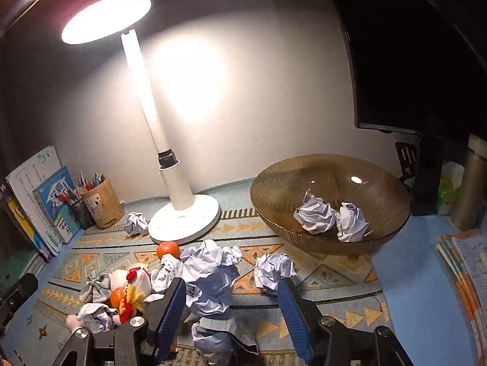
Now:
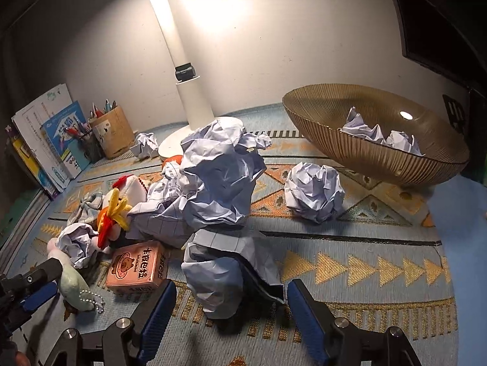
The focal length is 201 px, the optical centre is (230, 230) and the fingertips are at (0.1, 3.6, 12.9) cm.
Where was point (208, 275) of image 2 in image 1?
[211, 344]
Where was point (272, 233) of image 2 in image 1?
[247, 306]
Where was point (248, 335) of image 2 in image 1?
out of view
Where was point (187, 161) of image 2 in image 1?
[188, 272]
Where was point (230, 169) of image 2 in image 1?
[218, 281]
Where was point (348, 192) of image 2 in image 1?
[303, 267]
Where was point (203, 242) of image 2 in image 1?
[205, 326]
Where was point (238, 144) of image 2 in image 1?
[220, 264]
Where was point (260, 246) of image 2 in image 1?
[240, 322]
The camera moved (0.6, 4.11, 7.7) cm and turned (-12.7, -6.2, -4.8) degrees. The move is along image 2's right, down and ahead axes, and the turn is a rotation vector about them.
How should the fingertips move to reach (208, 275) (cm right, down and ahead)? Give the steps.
Match in image 1: (211, 344)
Lens distortion: too large to triangulate
Estimated depth ≈ 10.9 cm
Right of the camera = (x − centre x) × depth ÷ focal length = (208 − 230) × 10.9 ÷ 201 = -1.2 cm
Down from the camera = (y − centre y) × depth ÷ focal length = (275 − 230) × 10.9 ÷ 201 = 2.4 cm
Offset = (right, down, depth) − fingertips = (-1.2, 2.4, 10.9) − (0.1, 3.6, 12.9) = (-1.3, -1.2, -2.0) cm
Between the fingers? maybe
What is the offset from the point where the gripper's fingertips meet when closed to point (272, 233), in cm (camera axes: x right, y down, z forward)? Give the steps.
Match in image 1: (247, 306)
Lens distortion: too large to triangulate
Estimated depth ≈ 17.4 cm
Right of the camera = (x − centre x) × depth ÷ focal length = (272 − 230) × 17.4 ÷ 201 = 3.6 cm
Down from the camera = (y − centre y) × depth ÷ focal length = (233 − 230) × 17.4 ÷ 201 = 0.3 cm
Offset = (right, down, depth) − fingertips = (3.6, 0.3, 17.4) − (0.1, 3.6, 12.9) = (3.5, -3.3, 4.5) cm
Between the fingers? no
